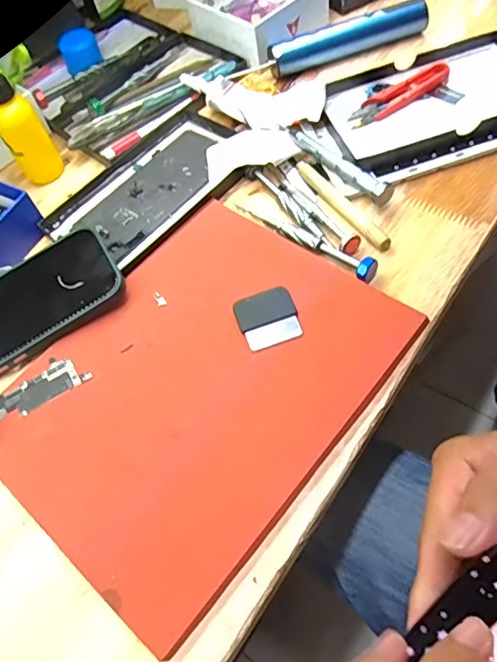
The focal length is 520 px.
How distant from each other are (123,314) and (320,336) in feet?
0.459

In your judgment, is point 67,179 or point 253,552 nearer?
point 253,552

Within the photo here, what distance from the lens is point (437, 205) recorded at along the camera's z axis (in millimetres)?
393

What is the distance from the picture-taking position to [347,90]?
0.456 m

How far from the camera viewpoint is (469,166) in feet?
1.331

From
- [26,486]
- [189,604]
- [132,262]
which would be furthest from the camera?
[132,262]

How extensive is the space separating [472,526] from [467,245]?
22.2 centimetres

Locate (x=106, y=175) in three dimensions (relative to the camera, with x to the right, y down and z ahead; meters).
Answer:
(-0.123, -0.135, 0.454)

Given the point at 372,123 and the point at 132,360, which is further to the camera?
the point at 372,123

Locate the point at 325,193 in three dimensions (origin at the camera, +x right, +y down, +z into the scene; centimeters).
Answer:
(6.0, -10.7, 40.6)

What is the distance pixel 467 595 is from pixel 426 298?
7.59 inches

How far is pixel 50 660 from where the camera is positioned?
27.2 cm

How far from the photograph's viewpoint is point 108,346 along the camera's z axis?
0.359 m

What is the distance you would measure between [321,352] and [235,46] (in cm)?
33.4

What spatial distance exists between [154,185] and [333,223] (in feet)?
0.515

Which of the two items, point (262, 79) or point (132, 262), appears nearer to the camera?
point (132, 262)

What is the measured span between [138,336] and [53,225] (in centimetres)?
14.2

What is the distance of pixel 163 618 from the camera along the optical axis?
0.269 m

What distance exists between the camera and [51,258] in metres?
0.385

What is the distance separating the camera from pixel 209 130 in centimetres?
46.4

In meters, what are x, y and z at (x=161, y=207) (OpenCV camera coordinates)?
(-0.071, -0.101, 0.426)

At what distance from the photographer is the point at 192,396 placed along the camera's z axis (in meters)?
0.334

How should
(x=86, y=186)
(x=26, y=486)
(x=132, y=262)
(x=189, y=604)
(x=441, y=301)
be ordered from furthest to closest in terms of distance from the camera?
(x=86, y=186) > (x=132, y=262) > (x=441, y=301) > (x=26, y=486) > (x=189, y=604)
